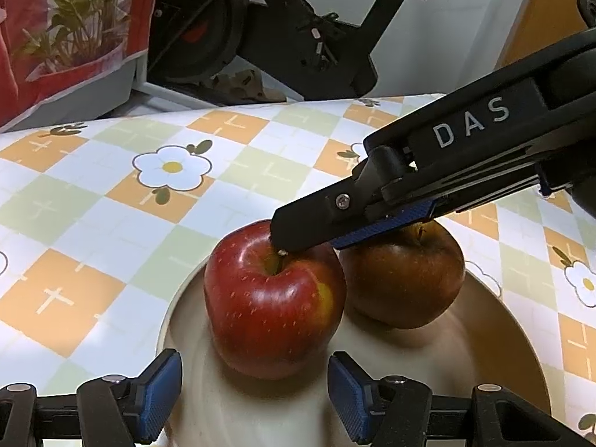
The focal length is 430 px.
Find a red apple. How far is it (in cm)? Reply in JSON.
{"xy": [275, 309], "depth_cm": 13.9}
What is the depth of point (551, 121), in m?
0.076
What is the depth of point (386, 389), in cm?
10.0
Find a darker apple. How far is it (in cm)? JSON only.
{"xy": [403, 277], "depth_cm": 18.7}
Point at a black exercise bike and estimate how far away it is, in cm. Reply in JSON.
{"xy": [207, 24], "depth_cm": 116.2}
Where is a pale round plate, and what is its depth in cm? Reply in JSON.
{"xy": [232, 426], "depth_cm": 16.4}
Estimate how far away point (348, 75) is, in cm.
108.6
